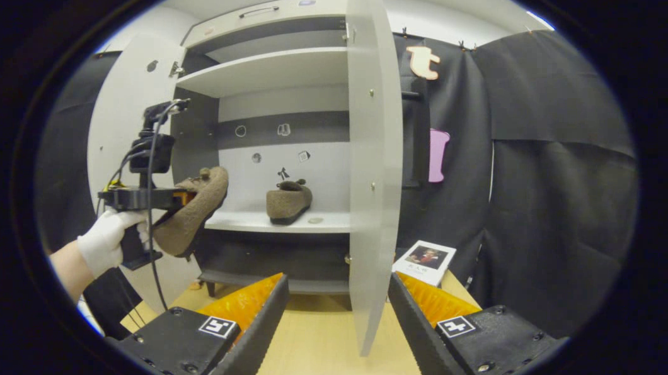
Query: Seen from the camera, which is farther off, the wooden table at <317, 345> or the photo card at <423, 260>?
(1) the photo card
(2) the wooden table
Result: 1
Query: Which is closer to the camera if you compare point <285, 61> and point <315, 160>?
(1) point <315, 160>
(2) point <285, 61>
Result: 2
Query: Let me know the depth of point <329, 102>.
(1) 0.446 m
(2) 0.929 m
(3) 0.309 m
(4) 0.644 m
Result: 4
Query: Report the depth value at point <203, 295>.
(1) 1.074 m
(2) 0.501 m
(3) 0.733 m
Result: 2
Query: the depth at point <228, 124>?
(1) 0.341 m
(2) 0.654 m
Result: 2
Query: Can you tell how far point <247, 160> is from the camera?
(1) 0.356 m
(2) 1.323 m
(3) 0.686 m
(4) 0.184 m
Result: 3
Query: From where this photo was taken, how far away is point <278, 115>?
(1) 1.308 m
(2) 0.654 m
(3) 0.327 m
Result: 2
